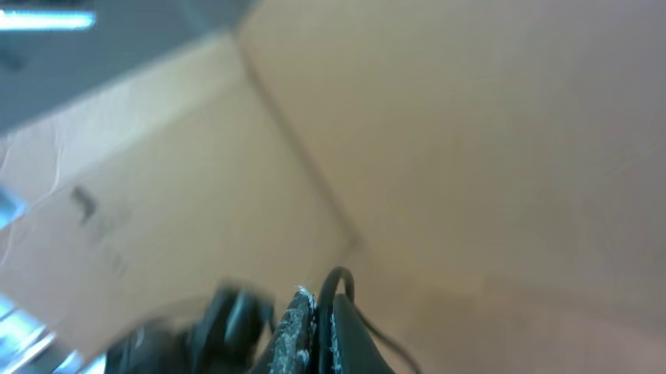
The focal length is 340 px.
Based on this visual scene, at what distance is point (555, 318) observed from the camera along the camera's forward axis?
1.990 feet

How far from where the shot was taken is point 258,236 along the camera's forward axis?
1.034m

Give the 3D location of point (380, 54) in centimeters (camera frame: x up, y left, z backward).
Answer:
(22.2, -8.6, -57.2)

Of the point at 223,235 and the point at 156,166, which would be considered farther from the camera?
the point at 223,235

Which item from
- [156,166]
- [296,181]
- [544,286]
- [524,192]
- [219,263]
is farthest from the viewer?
[296,181]

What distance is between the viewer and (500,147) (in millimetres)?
514

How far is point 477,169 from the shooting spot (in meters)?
0.574

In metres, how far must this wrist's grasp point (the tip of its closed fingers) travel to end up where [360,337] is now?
0.029

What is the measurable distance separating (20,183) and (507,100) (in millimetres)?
1014

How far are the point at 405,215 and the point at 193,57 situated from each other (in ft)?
2.410

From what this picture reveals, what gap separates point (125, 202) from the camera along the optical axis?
2.848 feet

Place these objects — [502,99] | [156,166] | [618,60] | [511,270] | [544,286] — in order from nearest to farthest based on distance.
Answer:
[618,60] < [502,99] < [544,286] < [511,270] < [156,166]

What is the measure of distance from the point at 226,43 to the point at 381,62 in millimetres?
619

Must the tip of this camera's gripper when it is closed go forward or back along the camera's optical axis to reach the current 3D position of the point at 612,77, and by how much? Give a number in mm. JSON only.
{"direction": "forward", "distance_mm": 265}

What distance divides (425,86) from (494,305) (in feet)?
1.563

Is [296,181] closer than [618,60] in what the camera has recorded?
No

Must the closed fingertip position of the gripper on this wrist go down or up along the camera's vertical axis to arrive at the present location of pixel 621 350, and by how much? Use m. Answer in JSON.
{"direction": "down", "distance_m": 0.218}

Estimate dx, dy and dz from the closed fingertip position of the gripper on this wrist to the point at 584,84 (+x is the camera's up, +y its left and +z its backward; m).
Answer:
(0.150, -0.291, -0.288)

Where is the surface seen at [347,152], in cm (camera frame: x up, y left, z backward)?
(8.2, -4.2, -83.5)

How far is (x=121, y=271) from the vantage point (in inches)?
33.79

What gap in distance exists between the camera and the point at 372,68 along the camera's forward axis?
0.605 meters

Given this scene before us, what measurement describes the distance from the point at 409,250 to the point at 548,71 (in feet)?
1.984

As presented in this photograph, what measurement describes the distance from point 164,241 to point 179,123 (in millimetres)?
328

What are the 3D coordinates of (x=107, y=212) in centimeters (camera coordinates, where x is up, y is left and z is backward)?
(-6.9, 56.3, -84.9)

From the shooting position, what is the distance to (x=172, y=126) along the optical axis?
0.926 m

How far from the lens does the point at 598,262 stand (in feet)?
1.686
